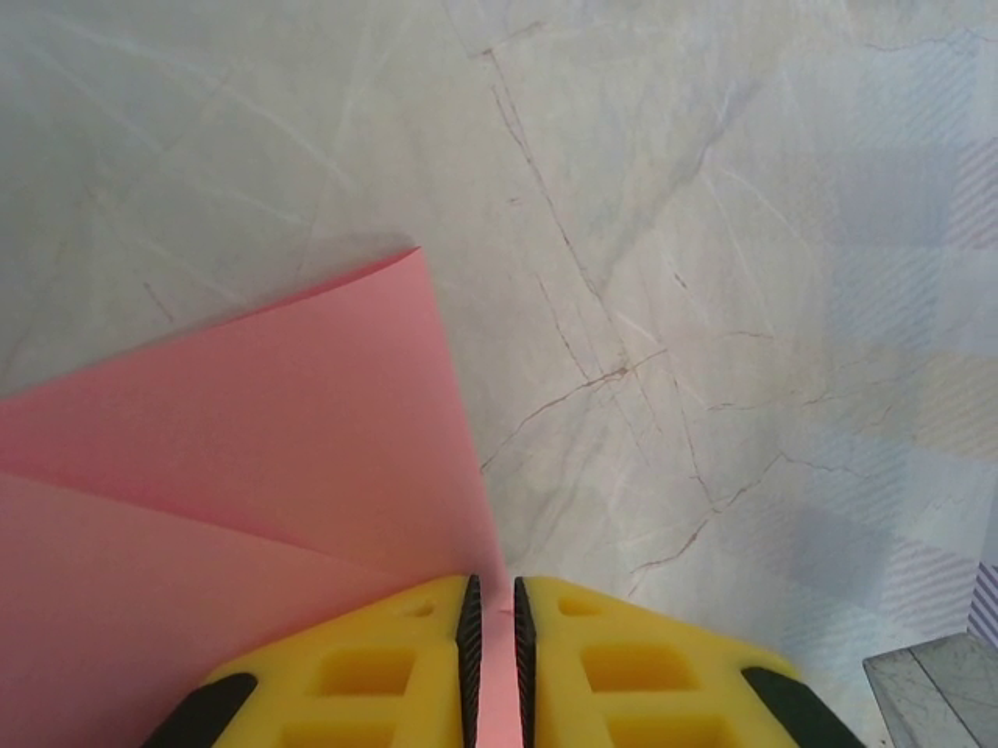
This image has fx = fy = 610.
end effector tip to the pink paper at x=281, y=468 distance (centimetres): 4.1
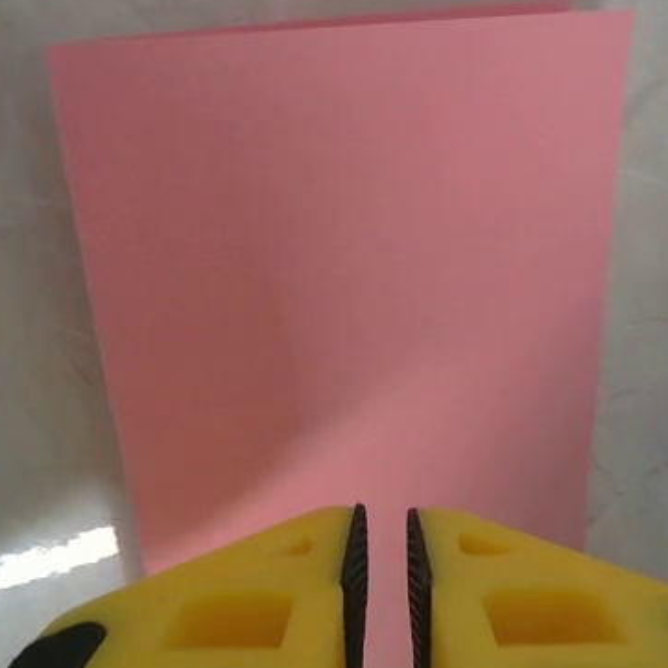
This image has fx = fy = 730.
end effector tip to the paper at x=355, y=286 distance (centimetres): 4.0
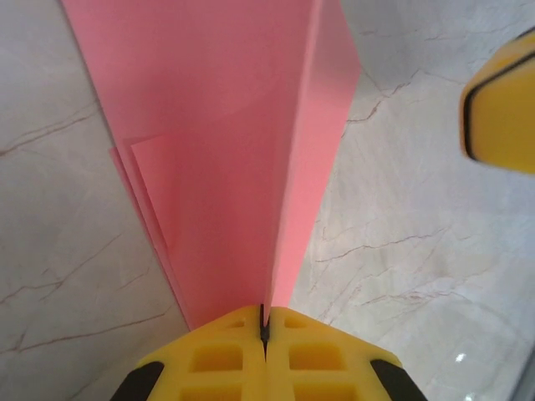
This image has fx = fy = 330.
end effector tip to the paper plane at x=218, y=150 distance (centimetres): 5.1
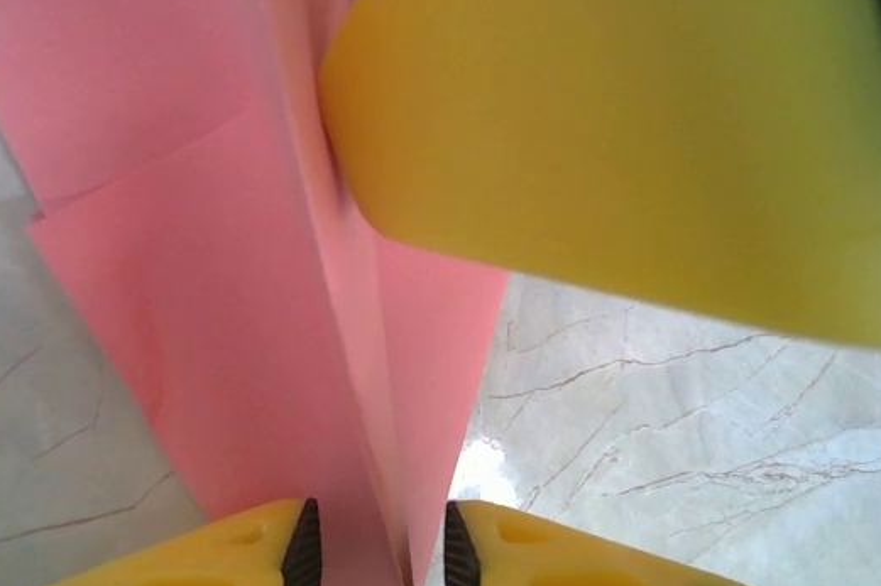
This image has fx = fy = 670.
end effector tip to the paper at x=218, y=301 distance (centimetres): 4.0
